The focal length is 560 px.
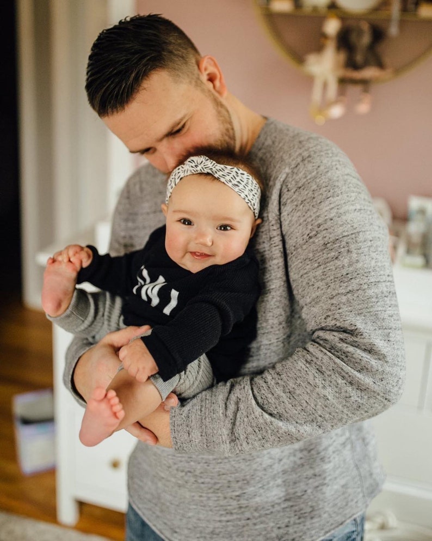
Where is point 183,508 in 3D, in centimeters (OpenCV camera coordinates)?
(-5, 39, 91)

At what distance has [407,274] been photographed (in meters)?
1.61

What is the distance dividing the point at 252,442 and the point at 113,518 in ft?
4.95

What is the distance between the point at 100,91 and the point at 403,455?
1287 mm

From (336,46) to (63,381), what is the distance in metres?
1.49

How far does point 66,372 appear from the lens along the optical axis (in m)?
0.93

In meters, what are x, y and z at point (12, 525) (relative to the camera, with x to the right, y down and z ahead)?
(-0.71, 0.89, 1.95)

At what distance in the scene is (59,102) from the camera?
3.00 meters

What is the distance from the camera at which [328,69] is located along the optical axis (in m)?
1.87

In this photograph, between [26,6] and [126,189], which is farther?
[26,6]

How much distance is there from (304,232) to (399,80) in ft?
4.53

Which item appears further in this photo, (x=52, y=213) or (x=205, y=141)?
(x=52, y=213)

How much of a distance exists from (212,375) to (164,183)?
1.17 ft

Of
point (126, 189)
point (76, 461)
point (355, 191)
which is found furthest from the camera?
point (76, 461)

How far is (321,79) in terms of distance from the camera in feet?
6.26

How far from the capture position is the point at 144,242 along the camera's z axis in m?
1.02

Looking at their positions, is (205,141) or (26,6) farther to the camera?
(26,6)

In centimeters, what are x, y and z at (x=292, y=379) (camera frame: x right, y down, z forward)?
(10, 14, 73)

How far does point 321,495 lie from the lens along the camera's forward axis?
88cm

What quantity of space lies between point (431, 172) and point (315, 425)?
4.78 feet

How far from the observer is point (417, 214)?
5.92ft

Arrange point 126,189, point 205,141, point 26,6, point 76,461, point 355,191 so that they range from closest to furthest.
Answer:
point 355,191, point 205,141, point 126,189, point 76,461, point 26,6

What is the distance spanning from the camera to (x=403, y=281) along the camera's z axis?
1.60 m
